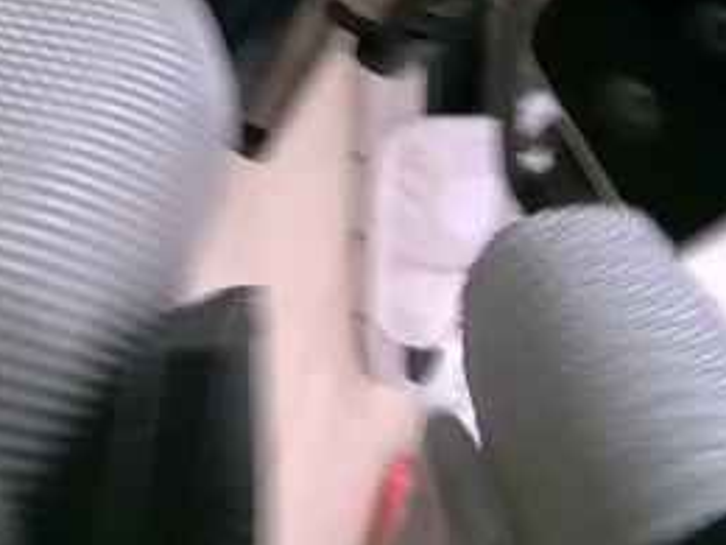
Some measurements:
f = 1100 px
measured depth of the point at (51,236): 0.074 meters
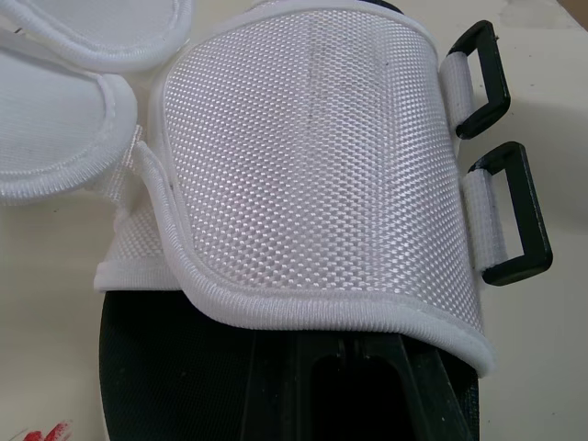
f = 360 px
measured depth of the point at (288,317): 0.060 meters
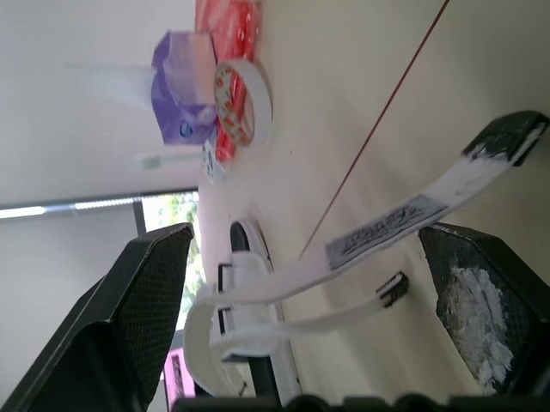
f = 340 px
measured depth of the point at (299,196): 0.258 meters
